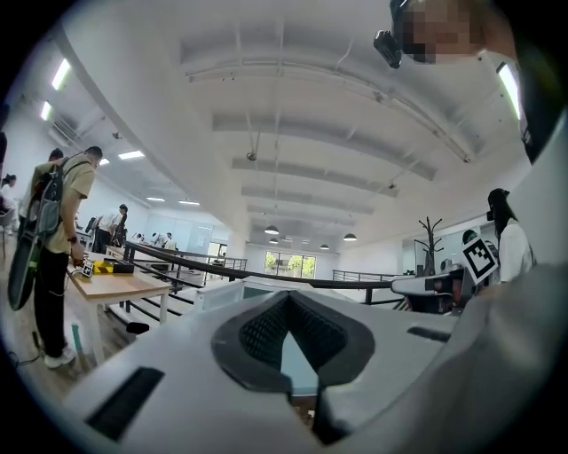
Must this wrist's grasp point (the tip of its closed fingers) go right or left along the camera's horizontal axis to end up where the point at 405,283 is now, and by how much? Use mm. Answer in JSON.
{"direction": "right", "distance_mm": 188}

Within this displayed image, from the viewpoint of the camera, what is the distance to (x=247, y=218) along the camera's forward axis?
6399mm

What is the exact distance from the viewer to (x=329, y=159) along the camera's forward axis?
3199 millimetres

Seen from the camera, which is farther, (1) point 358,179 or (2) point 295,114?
(1) point 358,179

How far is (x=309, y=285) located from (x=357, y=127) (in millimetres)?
2990

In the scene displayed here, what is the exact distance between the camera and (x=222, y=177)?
11.395 ft

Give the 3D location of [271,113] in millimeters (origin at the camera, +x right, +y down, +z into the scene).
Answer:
(-262, -2153, 2086)

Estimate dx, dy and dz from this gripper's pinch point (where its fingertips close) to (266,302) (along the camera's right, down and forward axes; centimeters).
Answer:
(-2.1, 0.0, -2.4)

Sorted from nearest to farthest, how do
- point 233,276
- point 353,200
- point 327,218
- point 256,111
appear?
point 233,276 < point 256,111 < point 353,200 < point 327,218

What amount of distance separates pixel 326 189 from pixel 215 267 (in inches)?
165.84

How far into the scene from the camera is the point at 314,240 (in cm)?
700.7

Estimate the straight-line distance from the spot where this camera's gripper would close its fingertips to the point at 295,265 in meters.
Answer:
6.629

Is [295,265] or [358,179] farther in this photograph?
[295,265]

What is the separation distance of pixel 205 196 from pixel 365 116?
12.439ft

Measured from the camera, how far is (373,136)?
2.250 m

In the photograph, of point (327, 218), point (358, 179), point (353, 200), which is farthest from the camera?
point (327, 218)

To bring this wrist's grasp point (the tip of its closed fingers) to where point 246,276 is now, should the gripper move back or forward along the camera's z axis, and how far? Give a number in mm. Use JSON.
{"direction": "forward", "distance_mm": 1013}

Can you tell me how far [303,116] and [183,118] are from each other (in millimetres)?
2128

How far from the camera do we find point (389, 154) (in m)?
2.531

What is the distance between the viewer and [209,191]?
3037 millimetres

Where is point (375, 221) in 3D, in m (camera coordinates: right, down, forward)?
(4.131, -0.234, 5.420)

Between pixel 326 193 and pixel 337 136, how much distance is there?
237.3 centimetres

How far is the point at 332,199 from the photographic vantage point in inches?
197.03

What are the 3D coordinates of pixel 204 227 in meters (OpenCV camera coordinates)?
(-3.397, 0.046, 5.172)

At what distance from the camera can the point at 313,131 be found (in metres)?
2.413

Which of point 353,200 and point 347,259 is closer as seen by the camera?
point 353,200

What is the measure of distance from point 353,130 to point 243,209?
4.916m
